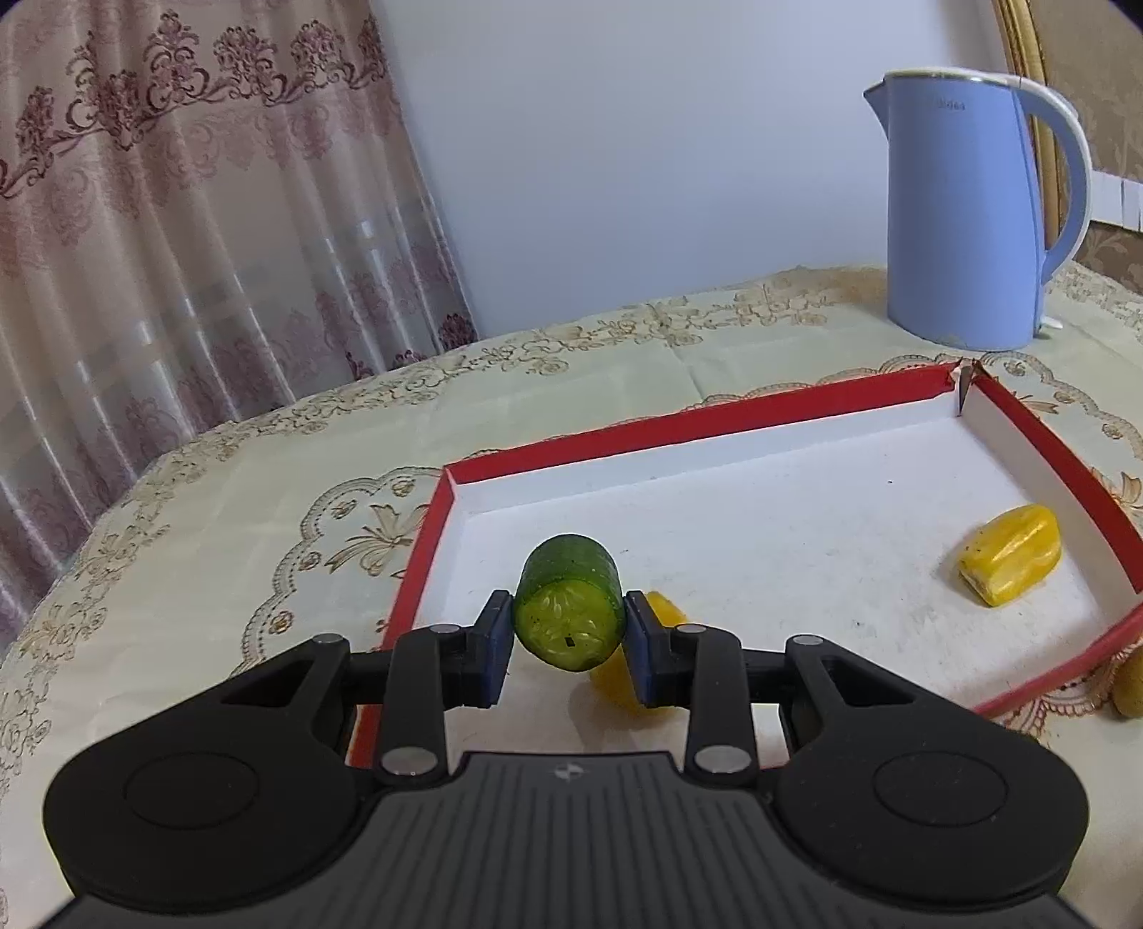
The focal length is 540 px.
If this photo were flipped upside down, would the blue kettle appear below the green round fruit at (569, 594)?
yes
Suppose the robot spins its wrist half a turn around the camera's viewing axis. Would the blue kettle then appear left or right of the green round fruit at (569, 594)?
left
Suppose the green round fruit at (569, 594) got nudged directly toward the blue kettle. Would it move to the left or right in the image?
right
Is `depth(the green round fruit at (569, 594)) - depth(the blue kettle)` positive or negative?
negative
Sweeping upward from the bottom border of the picture, would the green round fruit at (569, 594) be reached after the blue kettle?
no
Pushing it away from the image centre, which direction does the cream embroidered cloth at (276, 530) go: left or right?
left
